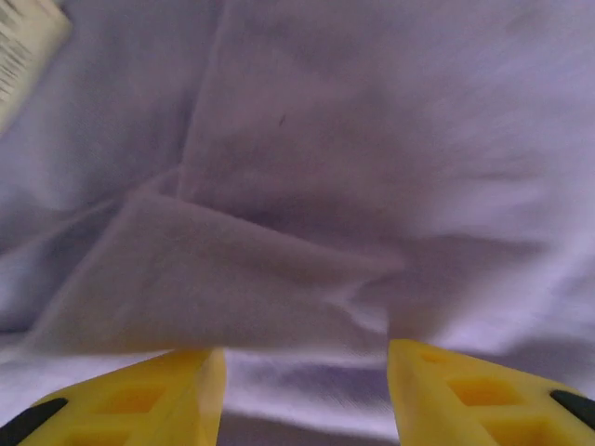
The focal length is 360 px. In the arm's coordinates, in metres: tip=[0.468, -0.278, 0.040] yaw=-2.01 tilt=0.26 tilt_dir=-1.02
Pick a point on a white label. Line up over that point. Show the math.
White label: at (23, 45)
Spot straight below the gripper: (306, 353)
Offset right in the image ≈ -0.062 m
Offset up in the image ≈ 0.077 m
Image right, in the arm's axes = (cos(yaw), sin(yaw)) = (cos(-2.01), sin(-2.01)) = (-0.425, -0.905)
Image up, in the arm's axes = (-sin(yaw), cos(yaw)) = (0.905, -0.425)
Move = offset right × image right + offset up × image up = -0.062 × (-0.425, -0.905) + 0.077 × (0.905, -0.425) = (0.096, 0.023) m
New position = tip + move = (0.468, -0.278) + (0.096, 0.023) = (0.564, -0.255) m
Distance to move = √(0.096² + 0.023²) = 0.099 m
Lined up before the move (within 0.02 m)? 0.099 ≥ 0.02, so no
